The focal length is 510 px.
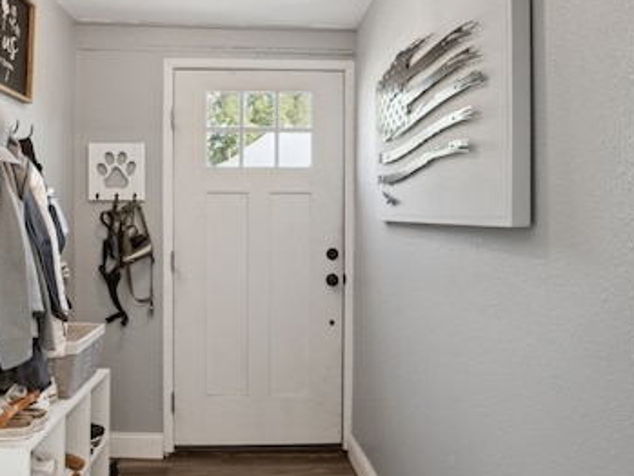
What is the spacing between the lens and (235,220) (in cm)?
269

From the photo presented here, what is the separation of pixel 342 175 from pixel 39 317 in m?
1.72

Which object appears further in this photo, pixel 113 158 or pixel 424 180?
pixel 113 158

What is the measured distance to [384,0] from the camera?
214cm

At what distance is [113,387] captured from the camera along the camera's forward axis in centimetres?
265

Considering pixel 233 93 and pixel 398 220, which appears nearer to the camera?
pixel 398 220

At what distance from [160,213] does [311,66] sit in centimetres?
113

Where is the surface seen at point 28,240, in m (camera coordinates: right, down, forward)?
(-0.87, 0.01, 1.43)

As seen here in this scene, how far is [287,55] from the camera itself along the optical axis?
268cm

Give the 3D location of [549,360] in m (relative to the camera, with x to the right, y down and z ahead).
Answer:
(0.44, 0.23, 1.07)

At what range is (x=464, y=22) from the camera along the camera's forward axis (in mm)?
1269

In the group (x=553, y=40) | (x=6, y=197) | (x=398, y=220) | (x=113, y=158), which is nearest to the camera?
(x=553, y=40)

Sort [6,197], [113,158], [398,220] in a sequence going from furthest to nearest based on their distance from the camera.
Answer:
1. [113,158]
2. [398,220]
3. [6,197]

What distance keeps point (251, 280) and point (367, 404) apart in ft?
2.73

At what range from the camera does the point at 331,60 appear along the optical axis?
272cm

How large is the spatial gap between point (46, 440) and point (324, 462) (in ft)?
4.94

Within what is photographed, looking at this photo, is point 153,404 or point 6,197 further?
point 153,404

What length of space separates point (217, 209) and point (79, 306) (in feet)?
2.87

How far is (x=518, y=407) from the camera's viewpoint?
1194mm

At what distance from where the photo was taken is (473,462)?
1426mm

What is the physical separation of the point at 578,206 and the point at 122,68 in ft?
7.61

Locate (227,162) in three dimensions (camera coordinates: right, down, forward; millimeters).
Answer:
(-489, -409, 2666)

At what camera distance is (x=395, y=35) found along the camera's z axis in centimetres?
194
